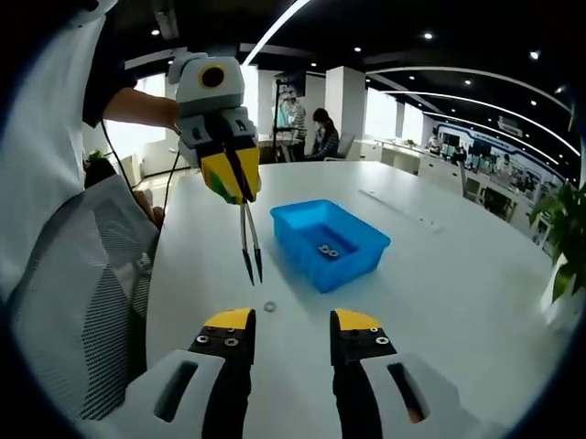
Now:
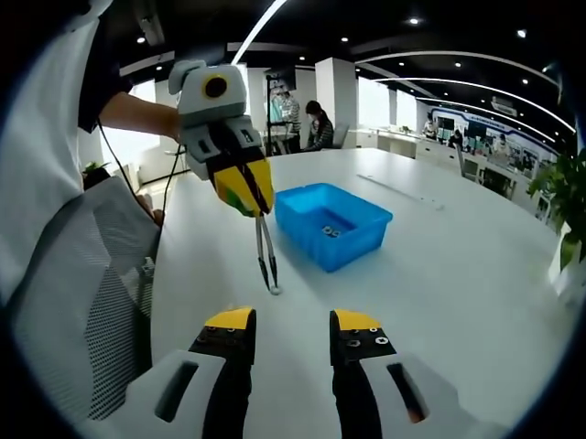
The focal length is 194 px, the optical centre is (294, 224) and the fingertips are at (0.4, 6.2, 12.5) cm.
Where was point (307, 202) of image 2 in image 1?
[306, 218]
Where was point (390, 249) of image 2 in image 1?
[386, 271]
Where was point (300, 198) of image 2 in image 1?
[301, 214]
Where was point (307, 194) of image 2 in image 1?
[308, 210]
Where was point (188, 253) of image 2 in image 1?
[185, 259]
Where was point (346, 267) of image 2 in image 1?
[341, 288]
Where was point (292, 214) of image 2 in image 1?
[291, 230]
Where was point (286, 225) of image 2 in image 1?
[283, 240]
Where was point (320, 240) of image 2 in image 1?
[317, 260]
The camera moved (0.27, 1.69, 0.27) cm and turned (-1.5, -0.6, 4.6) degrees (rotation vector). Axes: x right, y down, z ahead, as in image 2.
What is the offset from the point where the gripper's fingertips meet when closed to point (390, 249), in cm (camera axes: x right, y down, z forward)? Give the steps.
Match in image 1: (386, 271)
Lens distortion: small
Without the rotation = (386, 271) rotated by (1.5, 0.6, -4.6) degrees = (391, 258)
Disparity in y = 258 - 249 = 9 px, too small to triangulate
Depth ≈ 26.4 cm
Right of the camera ≈ 14.5 cm
Down from the camera ≈ 3.8 cm
From the fingertips = (right, down, depth) - fingertips = (14.5, 3.8, 26.4) - (0.4, 6.2, 12.5) = (14.1, -2.4, 13.9) cm
Would closing now pinch that exact spot? no
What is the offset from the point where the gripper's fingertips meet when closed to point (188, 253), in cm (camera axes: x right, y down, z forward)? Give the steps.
Match in image 1: (185, 259)
Lens distortion: too large to triangulate
Depth ≈ 27.1 cm
Right of the camera ≈ -16.7 cm
Down from the camera ≈ 4.7 cm
From the fingertips = (right, down, depth) - fingertips = (-16.7, 4.7, 27.1) - (0.4, 6.2, 12.5) = (-17.1, -1.5, 14.6) cm
Would closing now pinch that exact spot? no
